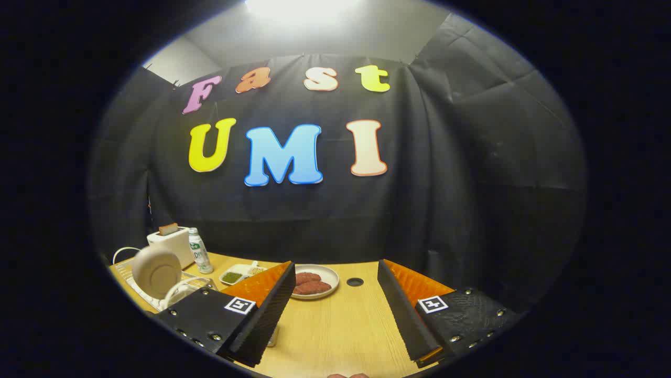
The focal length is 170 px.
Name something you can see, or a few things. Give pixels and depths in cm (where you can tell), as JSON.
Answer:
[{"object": "wooden tabletop", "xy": [341, 331]}, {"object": "small plastic bottle", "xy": [199, 251], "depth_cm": 40.6}, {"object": "white wire dish rack", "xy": [152, 299]}, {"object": "pale round plate", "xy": [156, 272]}, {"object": "white toaster", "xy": [172, 244]}, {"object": "small tray", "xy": [238, 274], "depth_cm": 45.7}]

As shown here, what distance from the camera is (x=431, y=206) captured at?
27.68 inches

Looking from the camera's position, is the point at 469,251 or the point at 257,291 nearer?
the point at 257,291

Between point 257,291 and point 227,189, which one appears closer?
point 257,291

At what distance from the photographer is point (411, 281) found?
9.9 centimetres

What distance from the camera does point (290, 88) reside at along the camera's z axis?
26.39 inches

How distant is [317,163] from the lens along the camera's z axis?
702mm

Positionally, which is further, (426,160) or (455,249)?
(426,160)

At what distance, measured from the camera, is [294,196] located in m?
0.694

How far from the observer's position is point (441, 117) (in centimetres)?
63.8

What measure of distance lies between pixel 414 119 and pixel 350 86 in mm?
373

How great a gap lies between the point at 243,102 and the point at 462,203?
115.6cm

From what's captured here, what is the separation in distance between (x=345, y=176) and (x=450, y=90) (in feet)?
2.440

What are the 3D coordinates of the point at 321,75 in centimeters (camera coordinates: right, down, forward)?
(-9.8, -72.8, 68.5)

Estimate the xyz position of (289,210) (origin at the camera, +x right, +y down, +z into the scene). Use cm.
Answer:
(-21.1, 6.8, 69.2)

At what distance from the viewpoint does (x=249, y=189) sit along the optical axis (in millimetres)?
666

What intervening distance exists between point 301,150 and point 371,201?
0.392m

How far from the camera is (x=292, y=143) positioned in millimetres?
685
